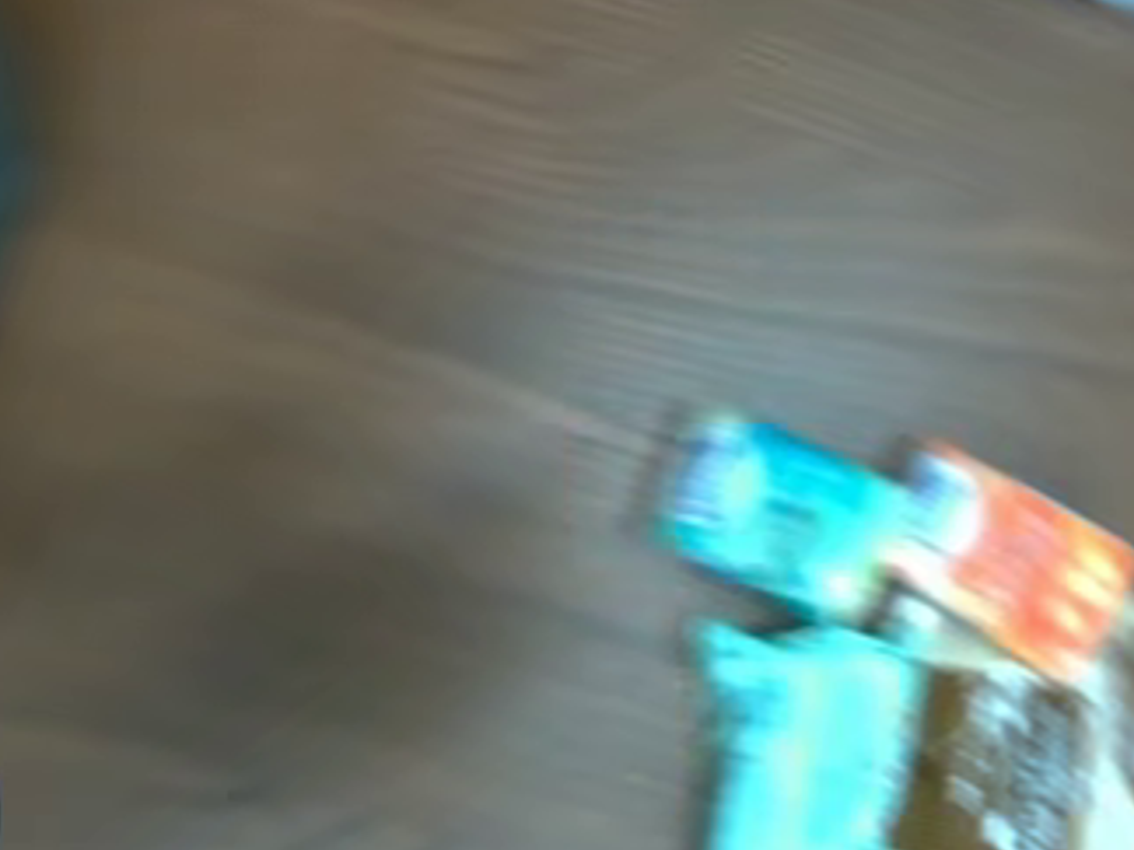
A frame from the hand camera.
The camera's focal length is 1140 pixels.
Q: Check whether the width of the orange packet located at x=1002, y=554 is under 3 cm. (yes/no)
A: No.
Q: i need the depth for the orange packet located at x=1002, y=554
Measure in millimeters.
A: 392
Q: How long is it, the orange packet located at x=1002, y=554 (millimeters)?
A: 79
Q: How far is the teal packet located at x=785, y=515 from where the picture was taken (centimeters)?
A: 38.4
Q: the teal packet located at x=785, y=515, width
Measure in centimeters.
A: 5.1
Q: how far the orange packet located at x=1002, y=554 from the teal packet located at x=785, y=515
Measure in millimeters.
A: 79
